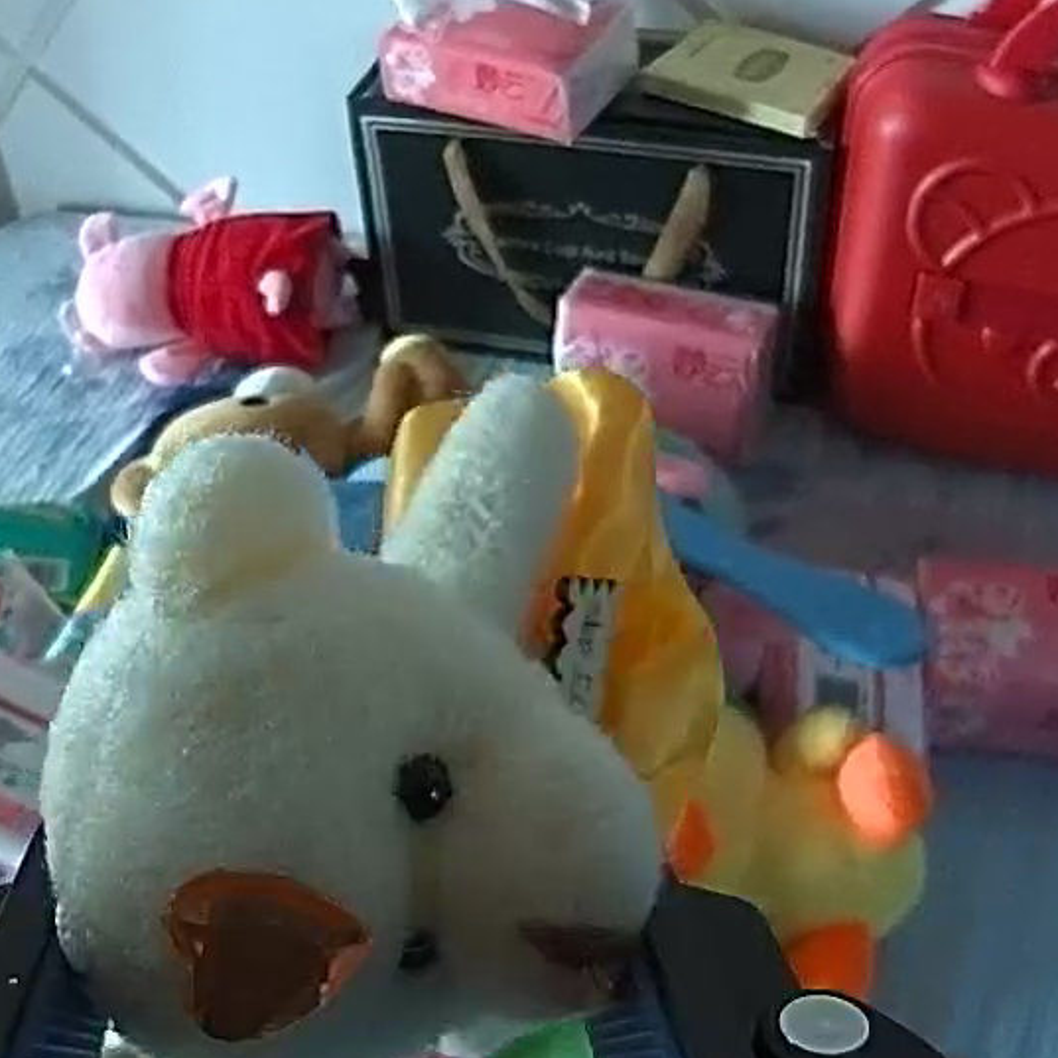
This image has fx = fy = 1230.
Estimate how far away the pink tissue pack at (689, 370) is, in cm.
69.0
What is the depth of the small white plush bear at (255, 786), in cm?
9.8
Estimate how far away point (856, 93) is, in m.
0.580
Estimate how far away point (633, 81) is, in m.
0.647
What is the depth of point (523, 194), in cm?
68.8
